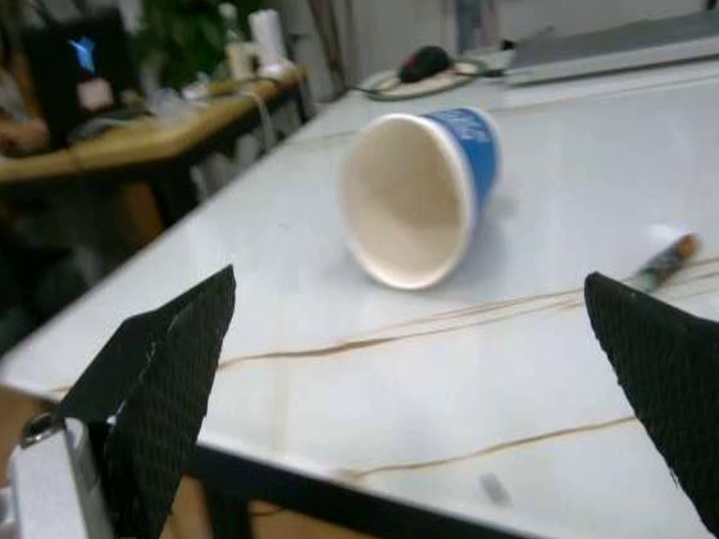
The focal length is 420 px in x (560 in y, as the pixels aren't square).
Query: Would you say the spot at pixel (459, 361) sits under 0.1 meters away from the camera?
a. Yes
b. No
Result: b.
Query: distance from camera to the spot at pixel (409, 28)?
a. 3.429 meters
b. 2.441 meters
Result: b.
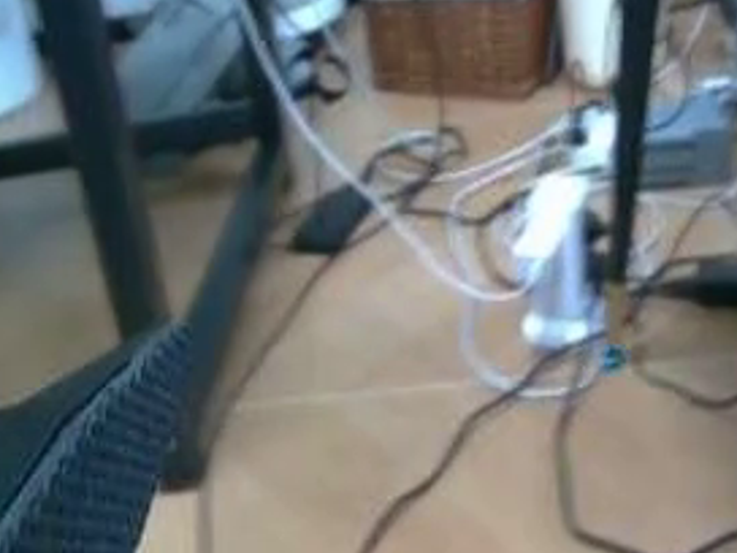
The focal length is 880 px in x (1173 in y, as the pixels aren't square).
Query: Would you say the spot at pixel (223, 128) sits under 0.9 meters away from the camera?
a. Yes
b. No
Result: b.
Query: distance from camera to the spot at pixel (123, 112)?
a. 0.619 meters
b. 2.552 meters
c. 1.591 meters
d. 0.992 meters
Result: d.
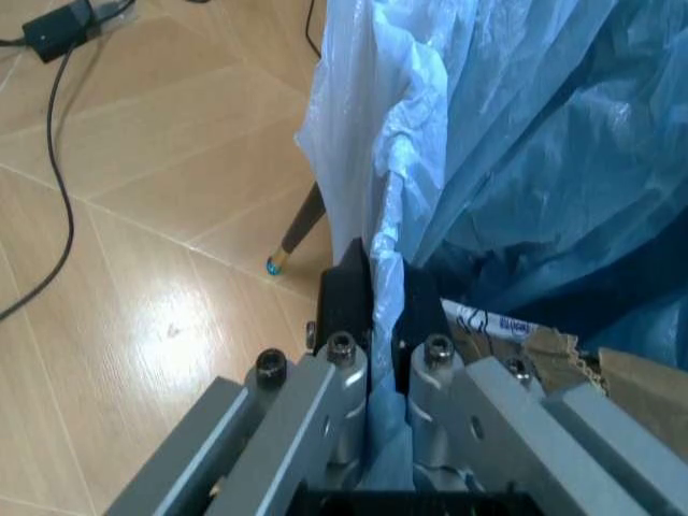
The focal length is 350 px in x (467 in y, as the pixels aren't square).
Query: Would you say the spot at pixel (271, 144) sits under 0.37 meters away from the camera?
a. No
b. Yes
Result: a.
Query: distance from camera to the spot at pixel (205, 192)?
a. 0.394 meters
b. 0.783 meters
Result: b.
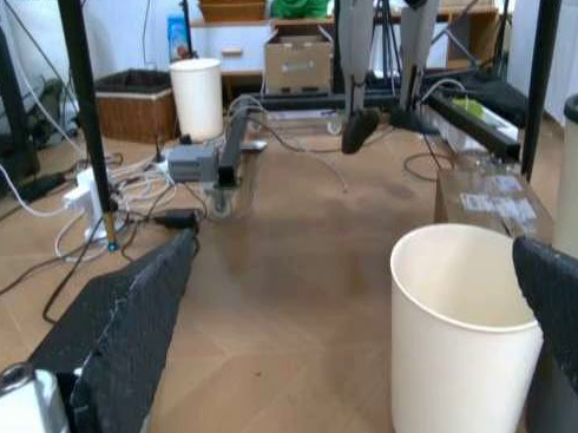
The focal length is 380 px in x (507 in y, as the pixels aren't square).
Query: Would you say the spot at pixel (56, 35) sits under 3 meters away from the camera?
a. No
b. Yes
Result: b.
Query: distance from camera to the spot at pixel (52, 107)?
a. 0.753 meters
b. 1.255 meters
c. 2.093 meters
Result: c.
